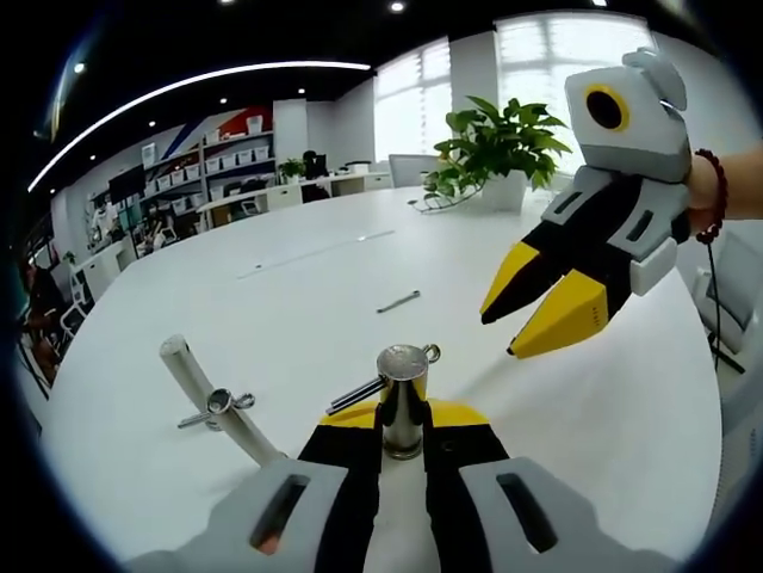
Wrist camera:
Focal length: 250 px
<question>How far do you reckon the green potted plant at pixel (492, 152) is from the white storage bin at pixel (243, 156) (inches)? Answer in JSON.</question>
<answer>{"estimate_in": 194.8}</answer>
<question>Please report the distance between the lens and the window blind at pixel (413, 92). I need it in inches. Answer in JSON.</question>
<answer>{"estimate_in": 114.7}</answer>
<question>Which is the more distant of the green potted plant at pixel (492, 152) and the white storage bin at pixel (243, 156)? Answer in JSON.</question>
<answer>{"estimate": "white storage bin"}</answer>
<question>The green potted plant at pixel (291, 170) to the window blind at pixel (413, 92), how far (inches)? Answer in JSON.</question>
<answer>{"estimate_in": 83.8}</answer>
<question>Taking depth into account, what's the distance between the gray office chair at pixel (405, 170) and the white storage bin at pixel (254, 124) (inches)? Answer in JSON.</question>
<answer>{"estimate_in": 168.6}</answer>
